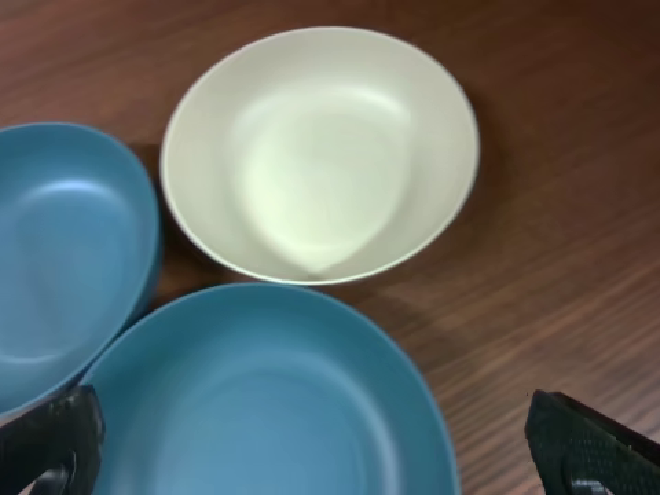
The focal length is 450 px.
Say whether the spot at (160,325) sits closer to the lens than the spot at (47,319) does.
yes

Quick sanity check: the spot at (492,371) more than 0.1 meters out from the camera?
yes

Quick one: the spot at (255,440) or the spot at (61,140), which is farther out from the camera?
spot at (61,140)

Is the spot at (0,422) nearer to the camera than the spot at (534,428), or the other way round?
spot at (534,428)

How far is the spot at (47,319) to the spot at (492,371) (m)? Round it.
0.29

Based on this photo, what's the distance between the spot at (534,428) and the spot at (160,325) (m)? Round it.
0.20

